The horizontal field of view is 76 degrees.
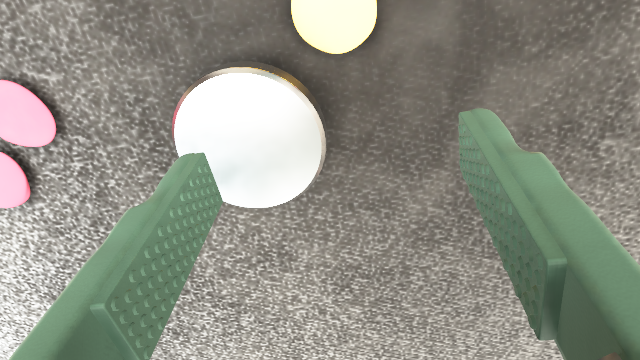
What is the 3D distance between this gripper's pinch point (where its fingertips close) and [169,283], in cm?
6.8

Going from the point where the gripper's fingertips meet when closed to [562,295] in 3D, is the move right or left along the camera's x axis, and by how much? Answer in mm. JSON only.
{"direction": "right", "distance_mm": 41}

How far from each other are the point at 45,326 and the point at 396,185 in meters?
0.277

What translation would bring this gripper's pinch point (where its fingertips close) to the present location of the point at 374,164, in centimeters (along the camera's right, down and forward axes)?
(3.9, -0.4, 17.8)

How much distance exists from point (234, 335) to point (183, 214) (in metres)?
0.351

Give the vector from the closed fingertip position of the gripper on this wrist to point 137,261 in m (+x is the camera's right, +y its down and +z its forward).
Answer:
(-0.048, 0.028, -0.047)

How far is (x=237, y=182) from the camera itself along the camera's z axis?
290 millimetres

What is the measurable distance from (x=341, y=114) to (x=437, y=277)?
0.182m

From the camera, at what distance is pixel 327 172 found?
33.0 cm

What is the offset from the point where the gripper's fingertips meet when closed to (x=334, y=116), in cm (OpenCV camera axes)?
(0.7, -3.9, 16.0)

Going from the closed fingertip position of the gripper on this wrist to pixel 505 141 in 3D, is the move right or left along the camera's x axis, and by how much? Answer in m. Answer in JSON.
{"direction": "right", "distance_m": 0.046}

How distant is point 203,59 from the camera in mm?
290

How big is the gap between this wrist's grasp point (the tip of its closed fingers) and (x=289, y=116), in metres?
0.124

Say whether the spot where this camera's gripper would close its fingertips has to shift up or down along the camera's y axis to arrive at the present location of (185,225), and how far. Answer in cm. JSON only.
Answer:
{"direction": "down", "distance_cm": 2.2}

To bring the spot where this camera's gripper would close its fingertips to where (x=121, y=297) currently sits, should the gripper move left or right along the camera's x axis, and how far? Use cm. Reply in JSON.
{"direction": "left", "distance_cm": 4.8}

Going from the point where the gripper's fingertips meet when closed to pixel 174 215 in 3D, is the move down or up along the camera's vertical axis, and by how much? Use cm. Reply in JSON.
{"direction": "down", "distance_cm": 1.9}

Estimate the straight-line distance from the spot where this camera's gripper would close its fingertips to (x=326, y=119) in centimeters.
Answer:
16.5

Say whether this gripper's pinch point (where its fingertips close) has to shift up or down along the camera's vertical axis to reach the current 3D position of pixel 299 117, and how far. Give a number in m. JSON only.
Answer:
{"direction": "up", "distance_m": 0.032}

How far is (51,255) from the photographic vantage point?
15.47 inches

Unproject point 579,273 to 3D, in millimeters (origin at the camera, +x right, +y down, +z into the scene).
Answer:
(43, 15, 68)
